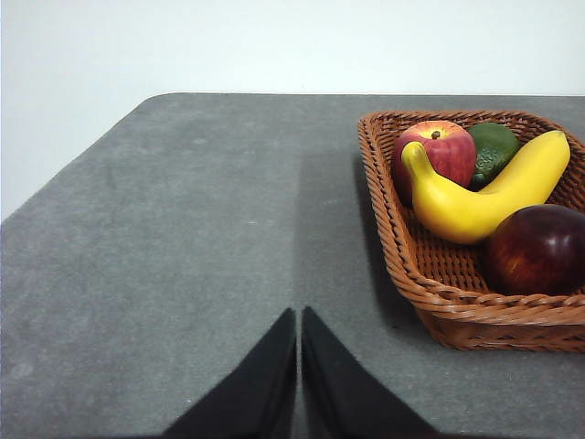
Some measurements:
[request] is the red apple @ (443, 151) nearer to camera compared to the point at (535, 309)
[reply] no
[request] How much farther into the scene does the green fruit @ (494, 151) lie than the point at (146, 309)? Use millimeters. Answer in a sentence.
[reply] The additional distance from the camera to the green fruit @ (494, 151), beyond the point at (146, 309), is 86mm.
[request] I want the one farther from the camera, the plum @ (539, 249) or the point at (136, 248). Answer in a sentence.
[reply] In terms of distance to the camera, between the plum @ (539, 249) and the point at (136, 248) the larger belongs to the point at (136, 248).
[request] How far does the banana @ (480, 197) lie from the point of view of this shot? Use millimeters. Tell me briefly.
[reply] From the lens, the banana @ (480, 197) is about 302mm away.
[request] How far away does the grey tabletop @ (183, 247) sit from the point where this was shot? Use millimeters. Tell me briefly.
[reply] The grey tabletop @ (183, 247) lies at roughly 342mm from the camera.
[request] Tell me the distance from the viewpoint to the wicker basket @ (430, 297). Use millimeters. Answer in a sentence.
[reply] The wicker basket @ (430, 297) has a depth from the camera of 210mm.
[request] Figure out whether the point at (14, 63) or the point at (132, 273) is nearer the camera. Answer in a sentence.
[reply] Of the point at (132, 273) and the point at (14, 63), the camera is closer to the point at (132, 273).
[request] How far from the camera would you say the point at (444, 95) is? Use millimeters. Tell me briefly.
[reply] From the lens, the point at (444, 95) is about 692mm away.
